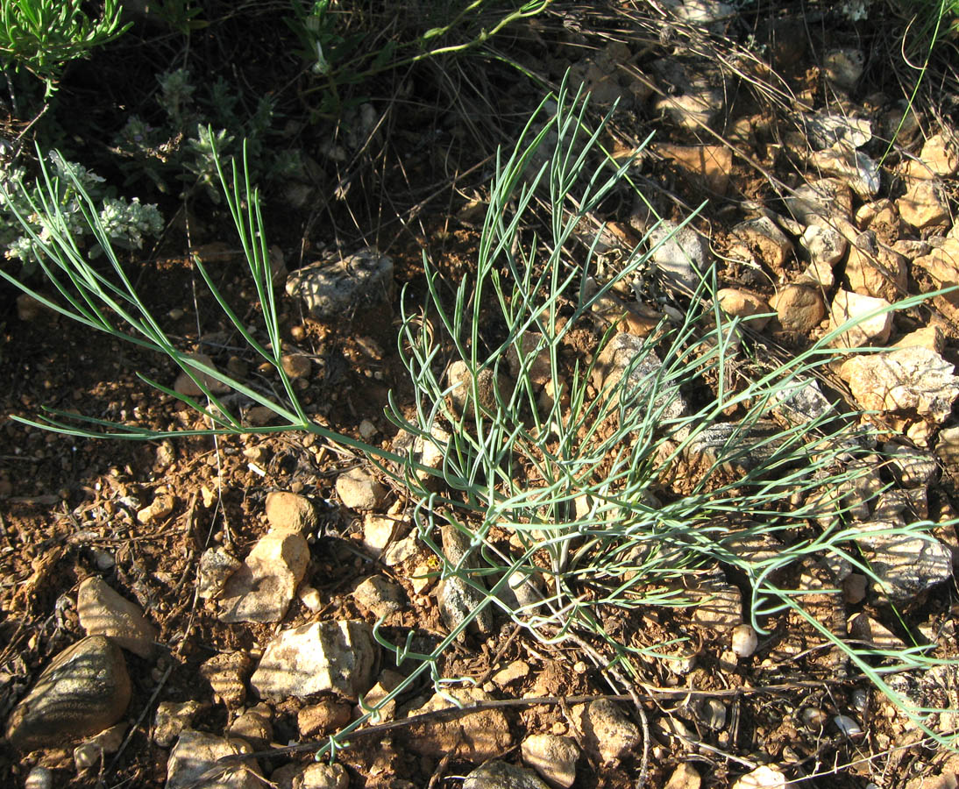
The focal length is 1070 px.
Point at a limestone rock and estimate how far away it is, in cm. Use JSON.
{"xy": [317, 661], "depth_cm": 48.7}
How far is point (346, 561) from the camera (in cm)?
53.9
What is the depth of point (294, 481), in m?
0.556
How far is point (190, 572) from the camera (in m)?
0.522
